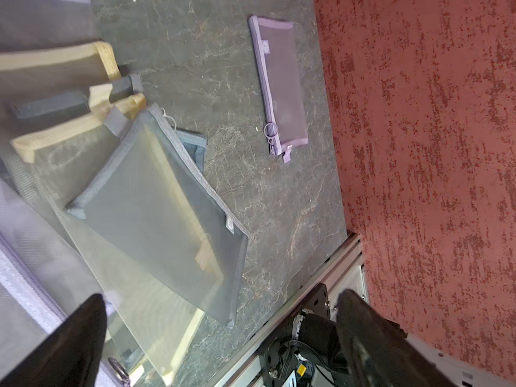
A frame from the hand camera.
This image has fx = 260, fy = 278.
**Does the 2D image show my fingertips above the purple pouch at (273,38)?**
No.

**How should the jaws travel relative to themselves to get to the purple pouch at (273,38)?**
Estimate: 88 mm to the right, 53 mm up and 429 mm forward.

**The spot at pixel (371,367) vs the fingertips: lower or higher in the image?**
In the image, the spot at pixel (371,367) appears lower than the fingertips.

